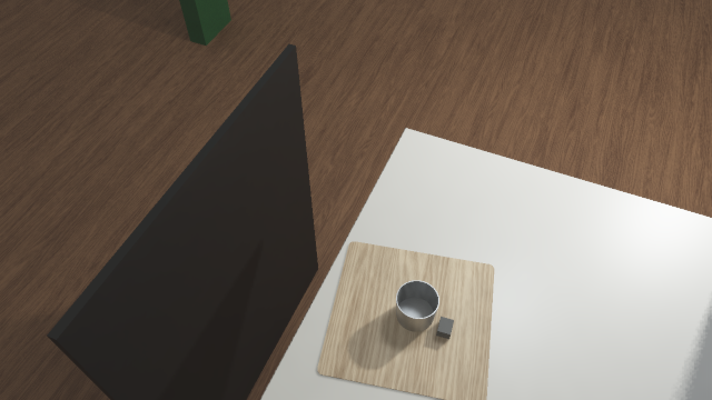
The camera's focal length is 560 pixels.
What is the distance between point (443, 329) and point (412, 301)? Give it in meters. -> Around 0.09 metres
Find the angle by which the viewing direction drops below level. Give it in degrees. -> Around 51°
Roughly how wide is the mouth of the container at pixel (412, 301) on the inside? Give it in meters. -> Around 0.08 metres
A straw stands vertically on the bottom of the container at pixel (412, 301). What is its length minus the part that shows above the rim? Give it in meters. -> Around 0.06 metres
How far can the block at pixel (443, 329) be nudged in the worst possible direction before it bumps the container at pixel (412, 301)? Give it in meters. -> Around 0.01 metres
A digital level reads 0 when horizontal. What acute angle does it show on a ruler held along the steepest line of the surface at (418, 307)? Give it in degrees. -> Around 0°
